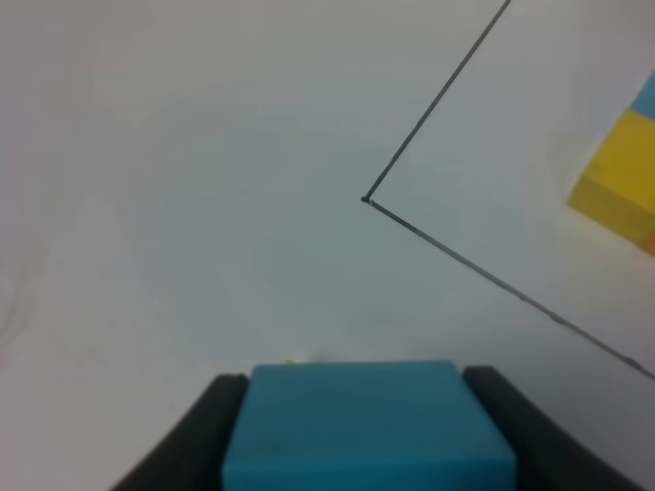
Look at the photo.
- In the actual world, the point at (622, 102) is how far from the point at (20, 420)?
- approx 36.4 centimeters
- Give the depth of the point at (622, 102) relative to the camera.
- 33.0 centimeters, roughly.
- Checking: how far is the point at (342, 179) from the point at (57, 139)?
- approx 18.6 centimeters
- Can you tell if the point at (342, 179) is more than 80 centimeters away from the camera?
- No.
